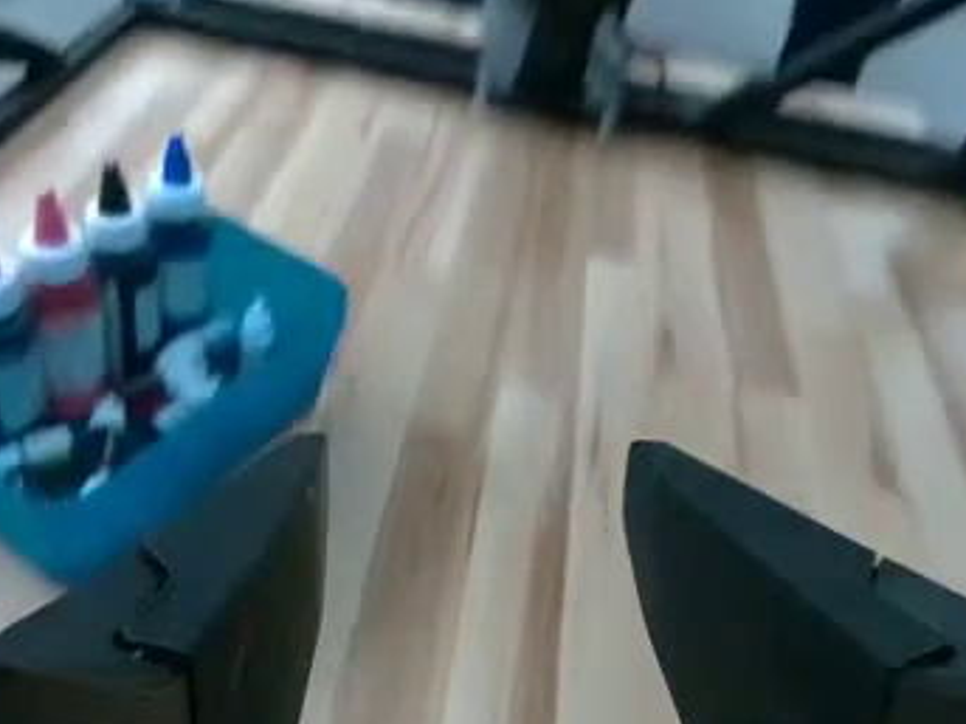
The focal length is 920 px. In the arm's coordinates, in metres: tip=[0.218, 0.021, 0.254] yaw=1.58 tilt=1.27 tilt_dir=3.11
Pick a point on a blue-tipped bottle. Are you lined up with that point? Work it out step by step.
Blue-tipped bottle: pixel (176, 207)
Where the gripper would land if lowered vertically: below the image
Gap right in the image ≈ -0.109 m
Gap up in the image ≈ 0.315 m
Image right, in the arm's axes = (cos(yaw), sin(yaw)) = (cos(1.58), sin(1.58)) = (-0.009, 1.000)
Image up, in the arm's axes = (-sin(yaw), cos(yaw)) = (-1.000, -0.009)
Move = gap right · image right + gap up · image up = -0.109 · (-0.009, 1.000) + 0.315 · (-1.000, -0.009) = (-0.314, -0.112) m
Target = tip + move = (0.218, 0.021) + (-0.314, -0.112) = (-0.096, -0.091) m
Length of the move = √((-0.314)² + (-0.112)²) = 0.333 m
Lined up (within 0.02 m)? 0.333 ≥ 0.02, so no
